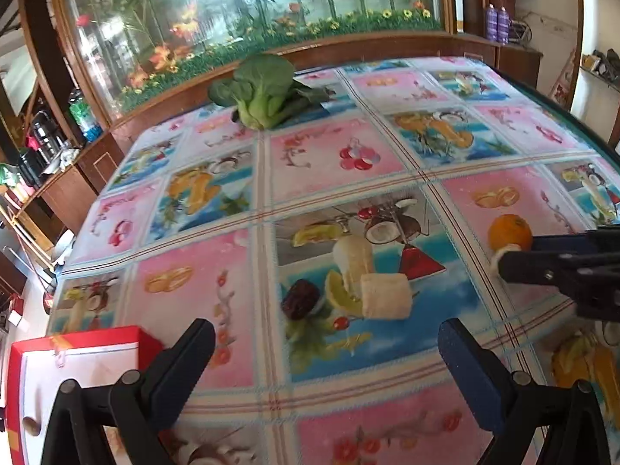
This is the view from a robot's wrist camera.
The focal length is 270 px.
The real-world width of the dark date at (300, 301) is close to 18 mm.
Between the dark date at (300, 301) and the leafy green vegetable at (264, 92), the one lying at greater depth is the leafy green vegetable.
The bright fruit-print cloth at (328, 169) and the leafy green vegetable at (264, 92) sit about 151 mm from each other.
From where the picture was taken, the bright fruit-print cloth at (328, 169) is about 240 mm away.
